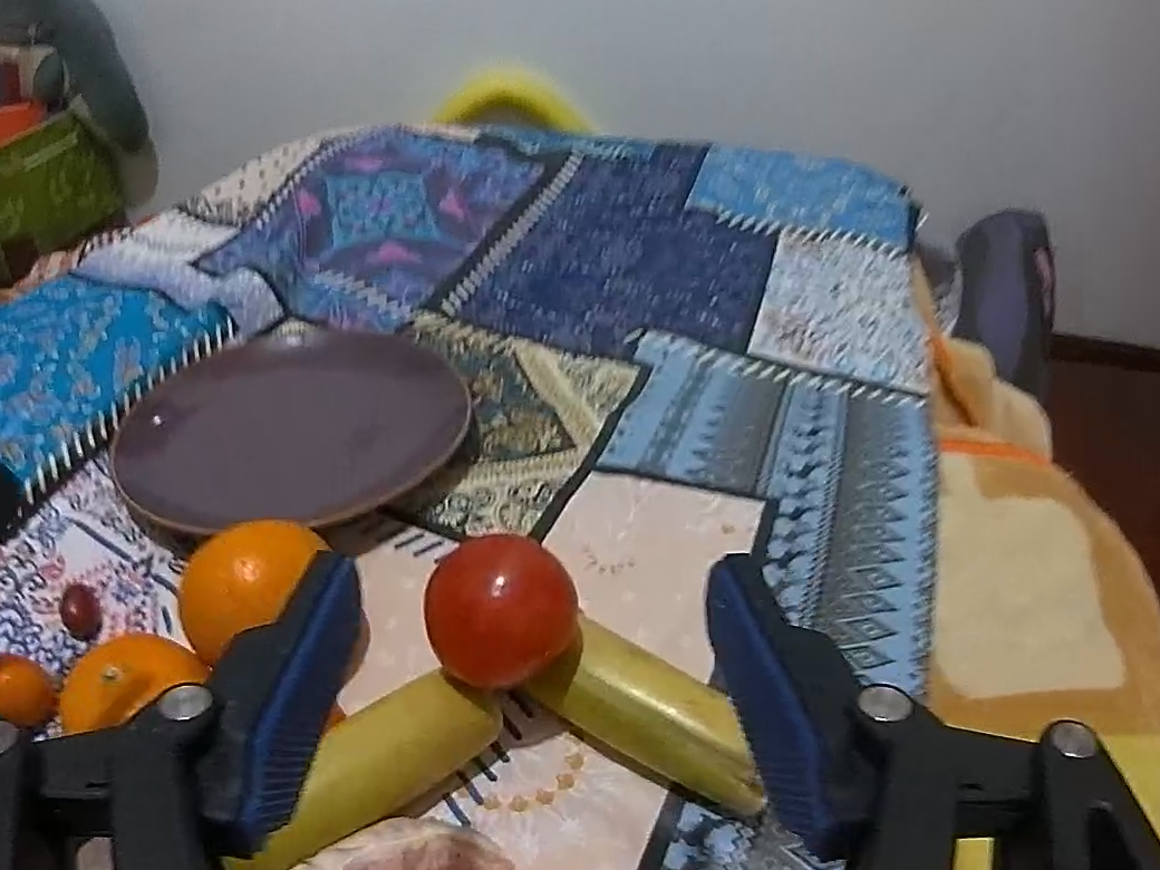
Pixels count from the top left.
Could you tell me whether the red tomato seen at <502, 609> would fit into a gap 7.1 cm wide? yep
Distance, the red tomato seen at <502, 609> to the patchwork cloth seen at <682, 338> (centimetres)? roughly 28.6 cm
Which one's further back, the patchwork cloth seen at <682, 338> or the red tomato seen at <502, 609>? The patchwork cloth is deeper.
